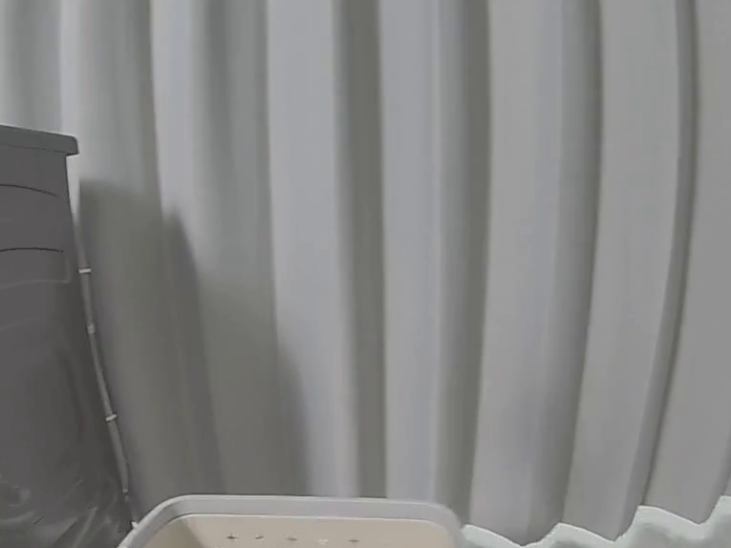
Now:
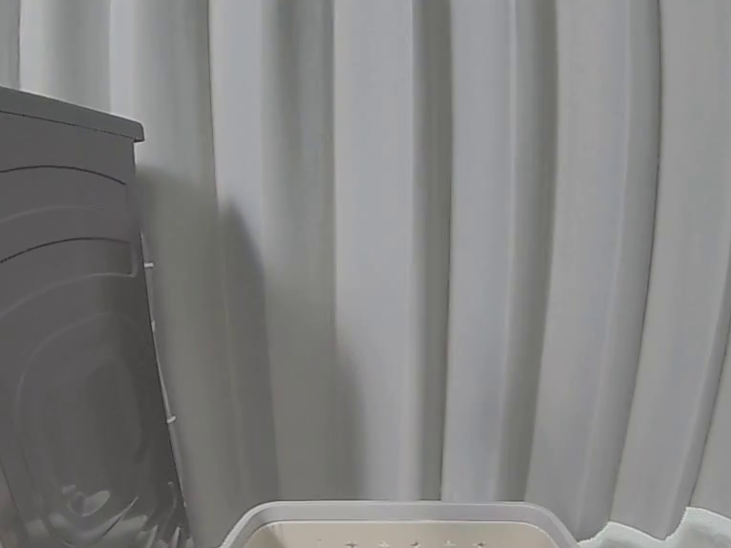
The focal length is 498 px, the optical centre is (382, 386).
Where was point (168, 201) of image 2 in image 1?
[111, 209]
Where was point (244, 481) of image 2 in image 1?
[194, 475]
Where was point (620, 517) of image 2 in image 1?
[570, 517]
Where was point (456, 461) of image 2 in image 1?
[397, 459]
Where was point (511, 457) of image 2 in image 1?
[452, 456]
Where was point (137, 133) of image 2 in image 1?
[70, 147]
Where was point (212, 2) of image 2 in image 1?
[153, 15]
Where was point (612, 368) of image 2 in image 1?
[549, 366]
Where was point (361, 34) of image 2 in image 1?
[292, 41]
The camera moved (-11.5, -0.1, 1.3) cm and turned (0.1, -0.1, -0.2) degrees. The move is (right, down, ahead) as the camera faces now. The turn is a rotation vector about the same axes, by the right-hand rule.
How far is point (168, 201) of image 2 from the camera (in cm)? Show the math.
In image 1: (111, 209)
Lens distortion: too large to triangulate
Estimated depth ≈ 77.6 cm
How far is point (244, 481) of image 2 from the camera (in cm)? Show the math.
In image 1: (194, 475)
Lens distortion: too large to triangulate
Estimated depth ≈ 101.7 cm
